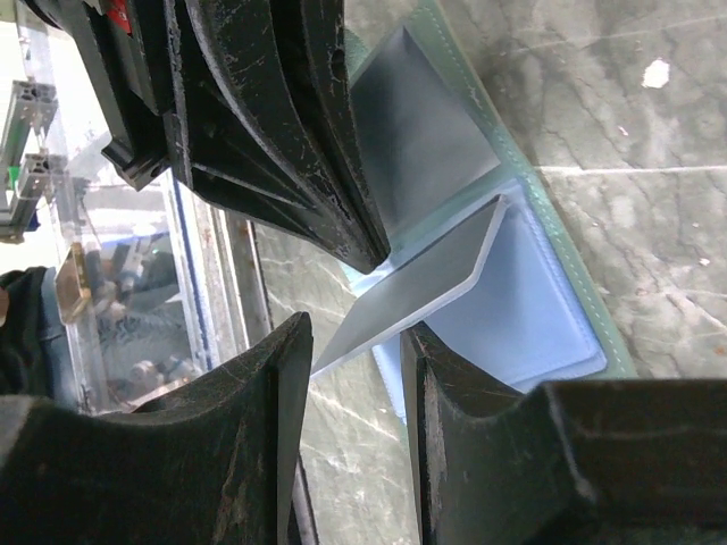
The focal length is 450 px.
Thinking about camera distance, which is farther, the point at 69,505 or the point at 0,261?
the point at 0,261

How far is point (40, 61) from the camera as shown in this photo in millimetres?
693

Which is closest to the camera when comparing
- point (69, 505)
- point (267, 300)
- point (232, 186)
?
point (69, 505)

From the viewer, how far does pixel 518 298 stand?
16.0cm

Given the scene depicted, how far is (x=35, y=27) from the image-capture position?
2.282ft

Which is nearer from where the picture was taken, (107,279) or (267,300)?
(267,300)

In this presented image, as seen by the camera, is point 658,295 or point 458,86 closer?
point 658,295

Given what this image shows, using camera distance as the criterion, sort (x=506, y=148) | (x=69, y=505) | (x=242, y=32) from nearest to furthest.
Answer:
(x=69, y=505) → (x=242, y=32) → (x=506, y=148)

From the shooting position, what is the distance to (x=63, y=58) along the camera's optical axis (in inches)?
24.14

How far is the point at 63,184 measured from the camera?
0.639 m

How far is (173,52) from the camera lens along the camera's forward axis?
0.372ft

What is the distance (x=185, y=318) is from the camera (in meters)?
0.364

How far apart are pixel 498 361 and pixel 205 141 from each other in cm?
13.2

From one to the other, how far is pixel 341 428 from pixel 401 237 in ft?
0.380

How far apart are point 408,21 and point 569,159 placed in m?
0.093

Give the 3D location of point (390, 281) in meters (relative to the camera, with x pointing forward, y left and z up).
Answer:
(0.191, -0.008, -0.005)

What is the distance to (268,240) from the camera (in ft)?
0.899

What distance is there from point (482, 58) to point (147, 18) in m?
0.114

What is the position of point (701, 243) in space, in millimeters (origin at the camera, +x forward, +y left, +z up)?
(124, -93, 7)

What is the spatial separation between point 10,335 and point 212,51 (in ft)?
3.650

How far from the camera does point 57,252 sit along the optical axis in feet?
2.282

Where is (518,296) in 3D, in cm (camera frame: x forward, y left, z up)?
(16.0, -5.2, -1.0)

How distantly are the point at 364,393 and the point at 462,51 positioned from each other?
16.2 cm
